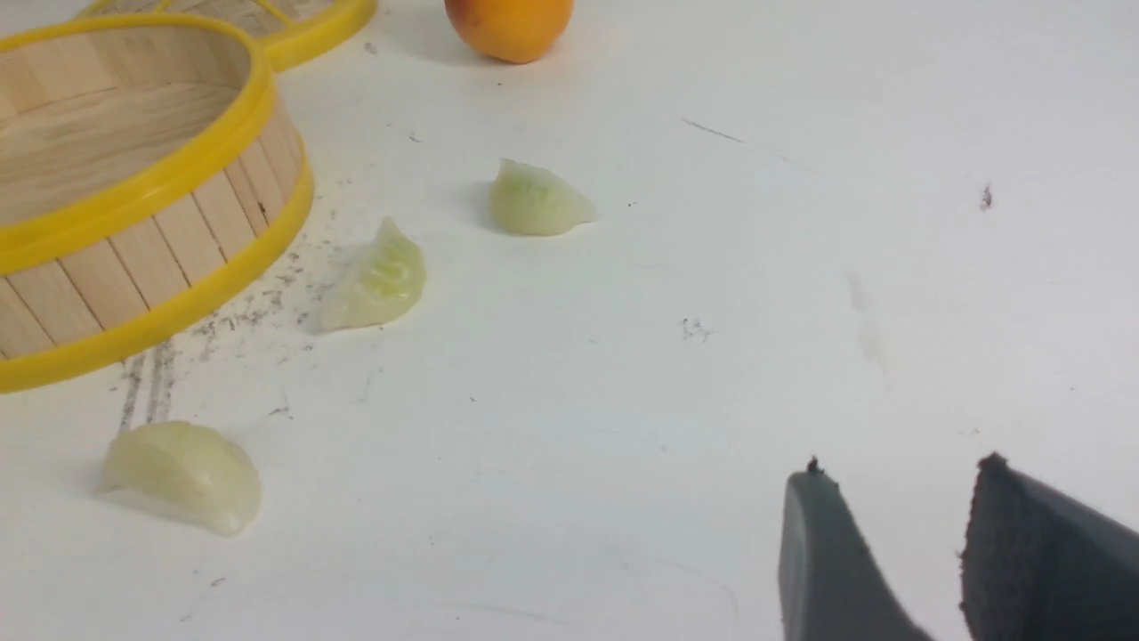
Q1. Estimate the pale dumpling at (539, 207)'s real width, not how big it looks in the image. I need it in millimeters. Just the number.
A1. 29

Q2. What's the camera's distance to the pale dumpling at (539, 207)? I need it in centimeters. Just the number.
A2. 36.2

